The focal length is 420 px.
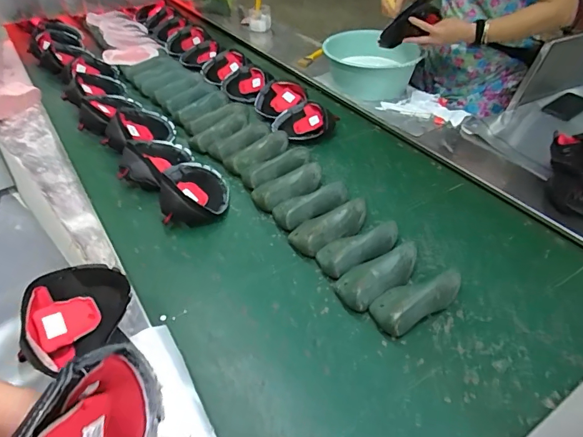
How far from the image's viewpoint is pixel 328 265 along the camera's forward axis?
79.8 cm

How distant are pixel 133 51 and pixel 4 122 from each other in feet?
1.794

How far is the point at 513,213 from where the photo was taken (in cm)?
95.2

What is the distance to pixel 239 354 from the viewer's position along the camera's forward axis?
684 mm

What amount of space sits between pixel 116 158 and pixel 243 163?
0.349 metres

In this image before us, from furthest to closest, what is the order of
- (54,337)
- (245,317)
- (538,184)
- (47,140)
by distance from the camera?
1. (47,140)
2. (538,184)
3. (245,317)
4. (54,337)

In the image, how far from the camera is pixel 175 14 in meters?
1.881

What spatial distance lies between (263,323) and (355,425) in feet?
0.712

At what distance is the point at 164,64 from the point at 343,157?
73.4 centimetres

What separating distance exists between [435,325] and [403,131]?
660 millimetres

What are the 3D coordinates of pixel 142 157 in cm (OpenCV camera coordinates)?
(-34.7, -14.3, 97.4)

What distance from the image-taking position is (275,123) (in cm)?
121.0

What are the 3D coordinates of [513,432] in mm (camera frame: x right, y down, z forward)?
(308, 296, 579)

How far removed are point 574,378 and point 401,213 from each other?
1.397 feet

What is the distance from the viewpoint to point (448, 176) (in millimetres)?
1056

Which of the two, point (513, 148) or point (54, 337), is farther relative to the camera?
point (513, 148)

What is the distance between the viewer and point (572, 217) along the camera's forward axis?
36.45 inches

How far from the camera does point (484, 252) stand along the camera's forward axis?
855 mm

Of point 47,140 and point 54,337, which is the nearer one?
point 54,337

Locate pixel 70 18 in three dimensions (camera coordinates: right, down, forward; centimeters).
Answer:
(-96.6, -87.4, 182.6)

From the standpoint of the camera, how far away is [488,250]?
0.862m

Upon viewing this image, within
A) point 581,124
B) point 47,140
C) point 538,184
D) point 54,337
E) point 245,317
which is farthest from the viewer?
point 581,124
